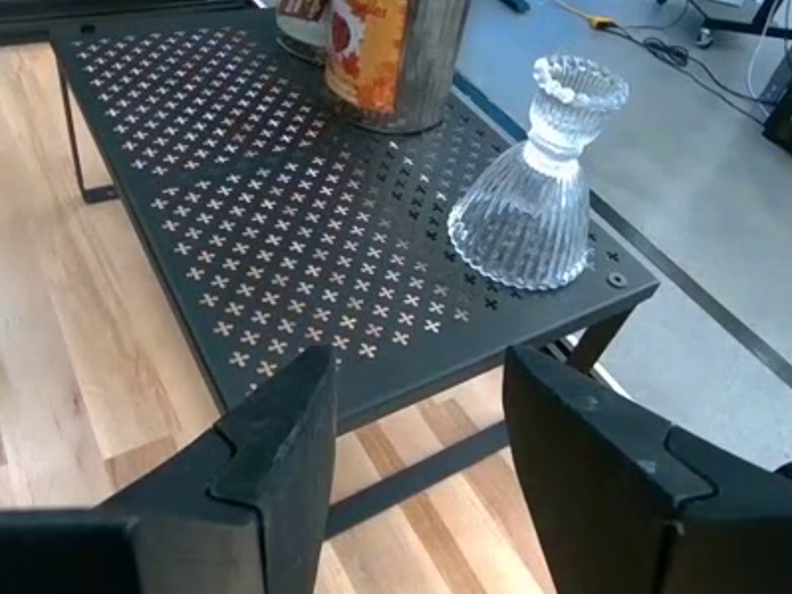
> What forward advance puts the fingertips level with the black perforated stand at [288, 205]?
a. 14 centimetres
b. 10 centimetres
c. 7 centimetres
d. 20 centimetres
d. 20 centimetres
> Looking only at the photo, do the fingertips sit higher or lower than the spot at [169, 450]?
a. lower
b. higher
b. higher
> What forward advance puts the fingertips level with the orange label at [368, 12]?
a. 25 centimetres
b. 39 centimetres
a. 25 centimetres
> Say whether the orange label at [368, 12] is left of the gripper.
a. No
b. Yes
b. Yes
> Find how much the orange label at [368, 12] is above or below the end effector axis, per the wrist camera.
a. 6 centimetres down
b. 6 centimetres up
b. 6 centimetres up
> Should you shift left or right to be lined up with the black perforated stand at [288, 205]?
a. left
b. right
a. left
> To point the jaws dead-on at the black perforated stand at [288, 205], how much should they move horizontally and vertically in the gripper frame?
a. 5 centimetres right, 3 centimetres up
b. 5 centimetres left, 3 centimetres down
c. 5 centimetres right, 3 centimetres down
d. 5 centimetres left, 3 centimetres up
b. 5 centimetres left, 3 centimetres down
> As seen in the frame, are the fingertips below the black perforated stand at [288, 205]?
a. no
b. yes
b. yes
